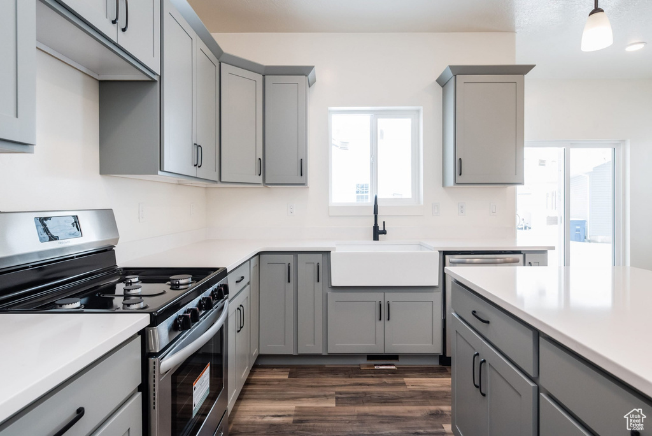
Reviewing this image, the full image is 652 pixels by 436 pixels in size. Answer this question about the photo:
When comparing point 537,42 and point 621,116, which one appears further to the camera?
point 621,116

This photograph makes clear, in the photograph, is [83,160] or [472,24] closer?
[83,160]

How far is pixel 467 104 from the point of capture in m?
2.89

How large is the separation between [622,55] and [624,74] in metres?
0.66

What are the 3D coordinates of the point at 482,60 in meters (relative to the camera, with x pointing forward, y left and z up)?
(3.21, -1.40, 1.42)

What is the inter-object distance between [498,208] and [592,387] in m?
2.70

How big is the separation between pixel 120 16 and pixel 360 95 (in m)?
2.18

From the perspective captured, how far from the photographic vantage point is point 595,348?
731mm

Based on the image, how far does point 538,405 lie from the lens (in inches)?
38.7

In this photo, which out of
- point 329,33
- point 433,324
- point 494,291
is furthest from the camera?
point 329,33

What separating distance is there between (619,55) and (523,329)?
4.00 metres

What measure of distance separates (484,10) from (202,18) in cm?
228

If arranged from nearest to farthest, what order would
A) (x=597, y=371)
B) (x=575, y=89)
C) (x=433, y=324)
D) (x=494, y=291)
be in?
(x=597, y=371), (x=494, y=291), (x=433, y=324), (x=575, y=89)

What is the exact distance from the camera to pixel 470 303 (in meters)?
1.44

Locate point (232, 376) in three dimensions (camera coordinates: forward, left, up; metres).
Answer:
(1.90, 0.50, -0.84)

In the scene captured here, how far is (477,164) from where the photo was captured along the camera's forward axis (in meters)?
2.91

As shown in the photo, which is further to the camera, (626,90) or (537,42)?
(626,90)

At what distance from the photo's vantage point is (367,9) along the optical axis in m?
2.80

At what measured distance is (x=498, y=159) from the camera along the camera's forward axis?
9.54 feet

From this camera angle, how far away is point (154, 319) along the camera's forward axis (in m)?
1.01

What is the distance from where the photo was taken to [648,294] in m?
1.16

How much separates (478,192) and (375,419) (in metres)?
2.14

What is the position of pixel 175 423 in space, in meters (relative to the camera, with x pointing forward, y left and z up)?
(1.13, 0.48, -0.65)
